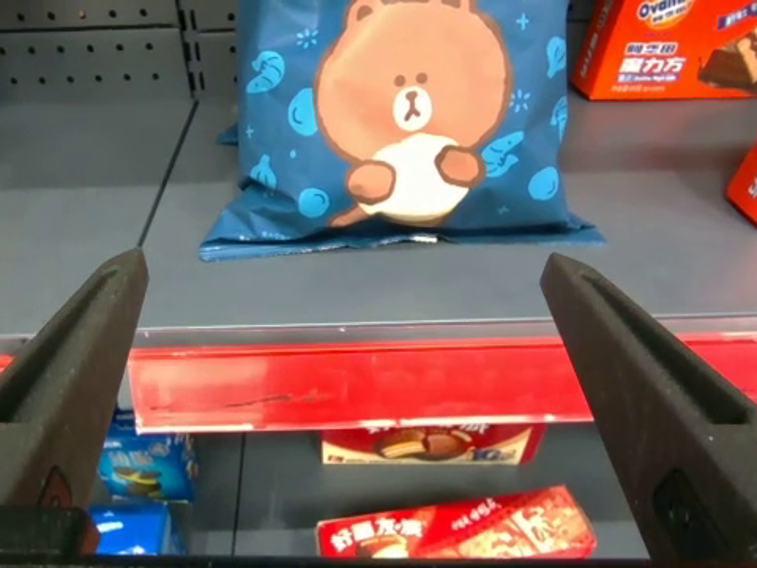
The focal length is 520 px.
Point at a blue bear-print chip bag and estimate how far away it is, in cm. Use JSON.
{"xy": [406, 109], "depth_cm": 26.2}
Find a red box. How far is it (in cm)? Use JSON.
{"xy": [525, 526], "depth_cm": 47.2}
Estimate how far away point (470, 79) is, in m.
0.257
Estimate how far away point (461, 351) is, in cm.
23.4
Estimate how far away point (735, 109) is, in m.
0.403
